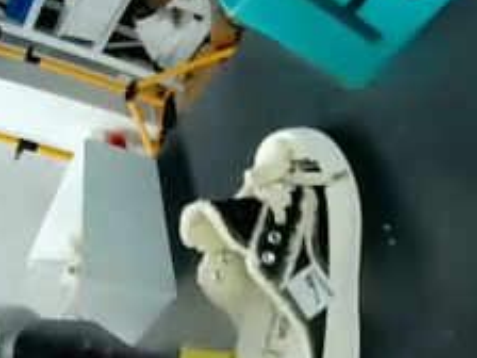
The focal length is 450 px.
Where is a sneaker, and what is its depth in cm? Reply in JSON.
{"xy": [280, 246], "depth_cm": 34.9}
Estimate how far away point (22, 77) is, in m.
2.139
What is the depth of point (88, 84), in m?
2.382
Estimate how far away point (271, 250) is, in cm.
34.6
